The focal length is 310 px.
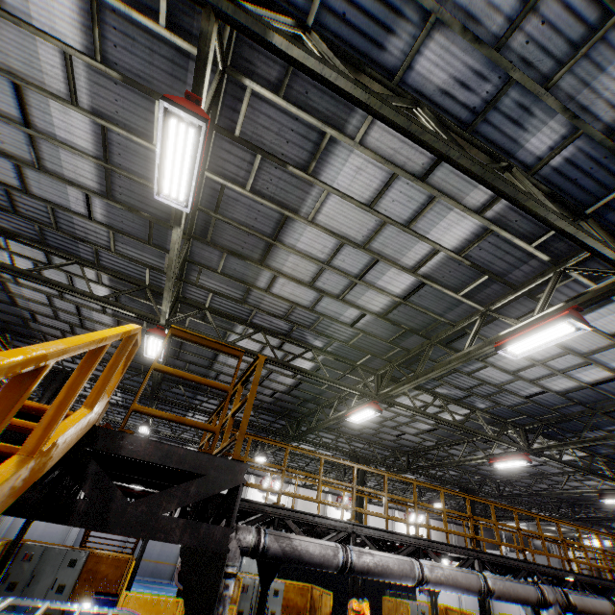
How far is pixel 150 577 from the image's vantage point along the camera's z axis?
73.6 ft

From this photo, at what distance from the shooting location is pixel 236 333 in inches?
432

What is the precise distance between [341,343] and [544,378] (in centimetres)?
685

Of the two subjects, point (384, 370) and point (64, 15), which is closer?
point (64, 15)

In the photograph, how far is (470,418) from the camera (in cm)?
1380

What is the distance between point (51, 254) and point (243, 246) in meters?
5.82

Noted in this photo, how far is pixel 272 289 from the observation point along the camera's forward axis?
29.0 ft

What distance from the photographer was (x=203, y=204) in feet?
22.5

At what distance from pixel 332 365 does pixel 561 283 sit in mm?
7399

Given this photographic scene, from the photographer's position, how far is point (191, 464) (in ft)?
10.6

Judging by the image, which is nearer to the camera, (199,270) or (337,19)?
(337,19)

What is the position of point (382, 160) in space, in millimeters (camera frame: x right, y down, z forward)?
(1341, -2604, 5465)

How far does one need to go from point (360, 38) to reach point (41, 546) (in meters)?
17.4

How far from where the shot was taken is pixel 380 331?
9648mm

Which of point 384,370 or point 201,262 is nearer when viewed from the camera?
point 201,262

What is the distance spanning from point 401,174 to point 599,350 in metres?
8.15

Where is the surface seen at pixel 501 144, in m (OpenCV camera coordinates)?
(3.18, -2.68, 5.05)

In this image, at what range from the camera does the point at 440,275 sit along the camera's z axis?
7.47 m

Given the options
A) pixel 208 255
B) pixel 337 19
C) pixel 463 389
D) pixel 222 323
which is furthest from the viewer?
pixel 463 389

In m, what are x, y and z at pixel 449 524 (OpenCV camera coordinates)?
(15.99, 24.44, 34.69)

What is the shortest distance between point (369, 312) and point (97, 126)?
7.45 m

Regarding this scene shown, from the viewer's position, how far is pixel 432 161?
5.42 meters

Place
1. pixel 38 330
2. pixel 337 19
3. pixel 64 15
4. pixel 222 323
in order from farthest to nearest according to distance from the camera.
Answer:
pixel 38 330
pixel 222 323
pixel 64 15
pixel 337 19
